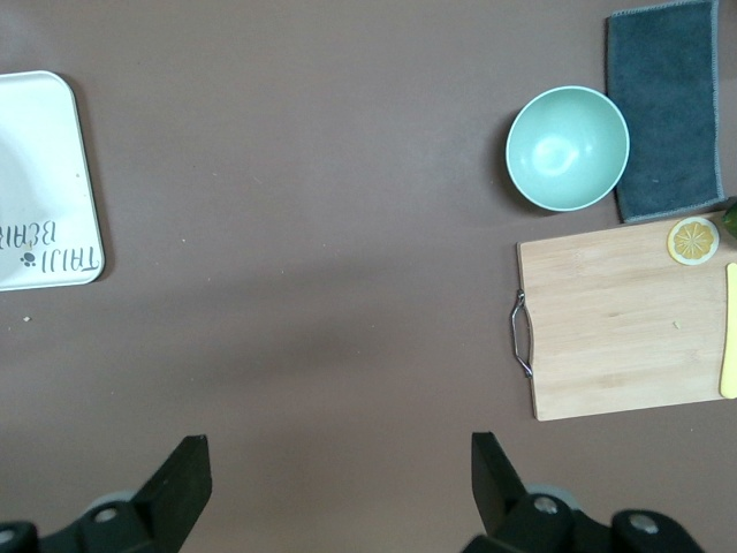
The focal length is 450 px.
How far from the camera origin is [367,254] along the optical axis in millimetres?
565

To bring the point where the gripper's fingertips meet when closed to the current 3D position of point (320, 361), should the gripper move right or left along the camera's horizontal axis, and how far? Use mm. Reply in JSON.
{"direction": "left", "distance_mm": 56}

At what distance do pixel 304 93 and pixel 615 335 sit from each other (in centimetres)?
48.7

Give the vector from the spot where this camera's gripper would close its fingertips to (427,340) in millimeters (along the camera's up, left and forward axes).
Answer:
(-21, -84, 415)

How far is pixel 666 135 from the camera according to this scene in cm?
52.4

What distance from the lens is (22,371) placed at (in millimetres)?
612

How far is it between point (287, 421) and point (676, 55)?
656 mm

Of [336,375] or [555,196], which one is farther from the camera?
[336,375]

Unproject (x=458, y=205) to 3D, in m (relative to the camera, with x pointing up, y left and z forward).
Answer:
(0.090, -0.108, 0.551)

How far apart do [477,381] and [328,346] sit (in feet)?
0.66

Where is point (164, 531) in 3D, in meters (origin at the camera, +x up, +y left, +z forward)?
(-0.066, 0.054, 0.115)

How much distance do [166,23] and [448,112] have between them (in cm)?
35.6

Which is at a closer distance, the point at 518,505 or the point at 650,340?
the point at 518,505

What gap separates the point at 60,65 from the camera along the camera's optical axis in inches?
21.47

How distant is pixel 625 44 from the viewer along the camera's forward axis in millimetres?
509

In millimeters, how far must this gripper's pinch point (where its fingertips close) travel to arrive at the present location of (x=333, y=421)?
460

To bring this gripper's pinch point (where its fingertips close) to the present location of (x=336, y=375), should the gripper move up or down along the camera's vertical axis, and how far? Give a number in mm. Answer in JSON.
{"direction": "down", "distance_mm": 68}

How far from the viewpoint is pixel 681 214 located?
539 millimetres

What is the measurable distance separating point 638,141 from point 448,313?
306 millimetres

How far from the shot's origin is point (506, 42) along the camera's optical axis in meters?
0.52

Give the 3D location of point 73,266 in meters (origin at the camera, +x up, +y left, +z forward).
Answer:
(0.015, 0.393, 0.582)

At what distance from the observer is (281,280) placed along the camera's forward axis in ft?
1.89

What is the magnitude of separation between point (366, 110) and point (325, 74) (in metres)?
0.07

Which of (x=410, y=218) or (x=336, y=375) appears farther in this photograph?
(x=336, y=375)

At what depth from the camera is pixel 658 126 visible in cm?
52.3
